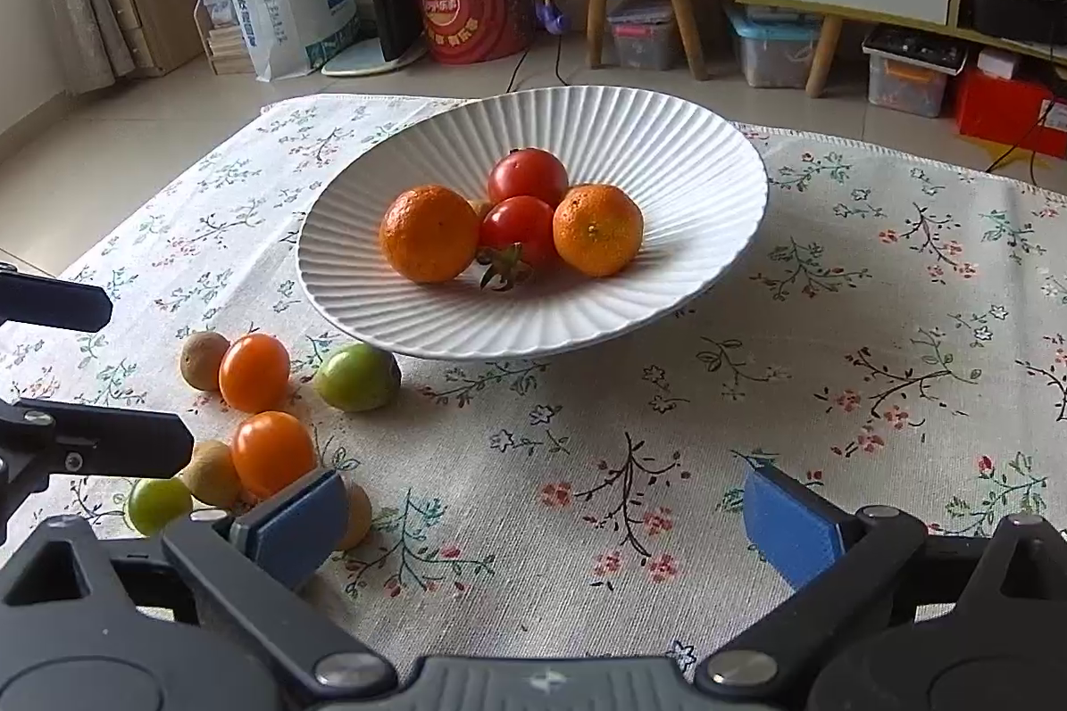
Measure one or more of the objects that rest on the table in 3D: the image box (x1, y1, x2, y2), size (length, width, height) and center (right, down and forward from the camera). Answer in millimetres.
- orange tomato: [230, 411, 317, 500], [30, 26, 26], [-93, 40, 230] mm

